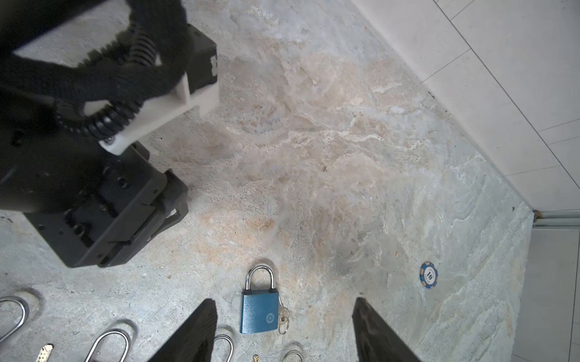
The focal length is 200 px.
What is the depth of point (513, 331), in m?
0.411
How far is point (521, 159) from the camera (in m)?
0.447
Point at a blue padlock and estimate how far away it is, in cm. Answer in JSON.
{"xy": [258, 300], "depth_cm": 23.4}
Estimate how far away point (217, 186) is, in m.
0.250
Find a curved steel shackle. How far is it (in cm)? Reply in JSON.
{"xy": [115, 331], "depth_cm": 19.9}
